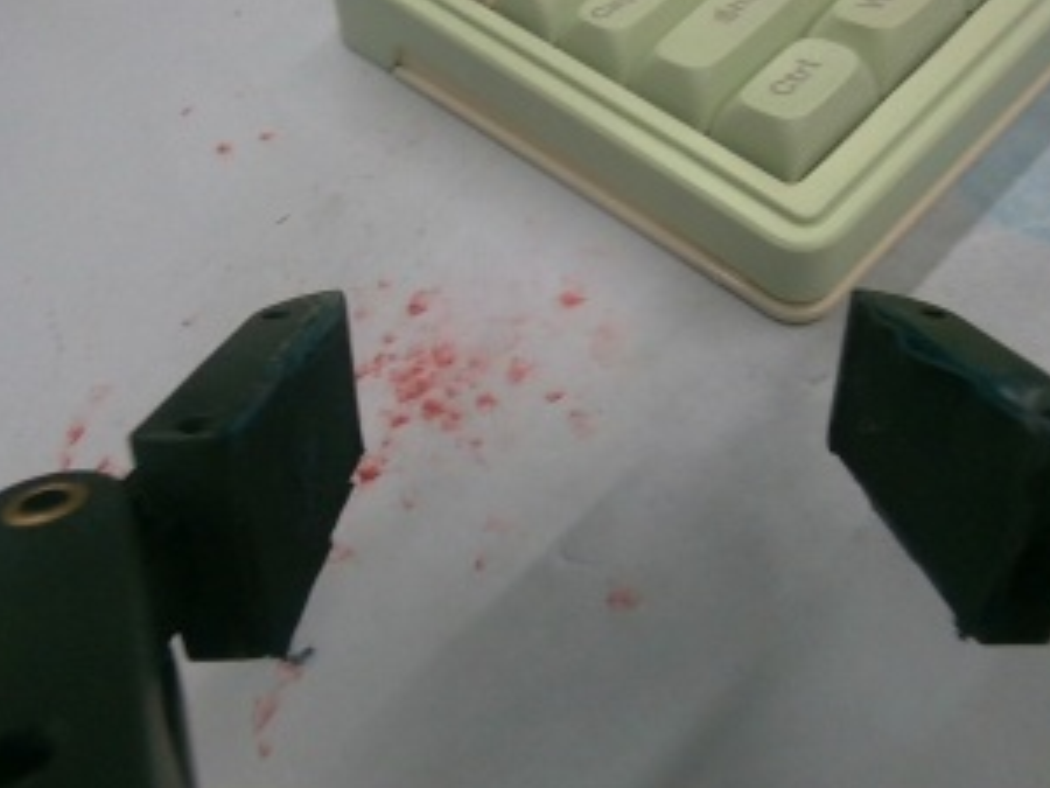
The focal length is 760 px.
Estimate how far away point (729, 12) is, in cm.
13.0
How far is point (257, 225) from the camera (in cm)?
17.8
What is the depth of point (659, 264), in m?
0.146
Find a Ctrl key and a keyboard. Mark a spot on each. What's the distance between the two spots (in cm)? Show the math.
Ctrl key: pixel (810, 96), depth ~ 11.8 cm
Keyboard: pixel (764, 106), depth ~ 11.9 cm
Difference in the image plane ~ 0.7 cm
Depth difference = 11.9 - 11.8 = 0.1 cm
Total distance = sqrt(difference in the image plane**2 + depth difference**2) = sqrt(0.7**2 + 0.1**2) = 0.7 cm
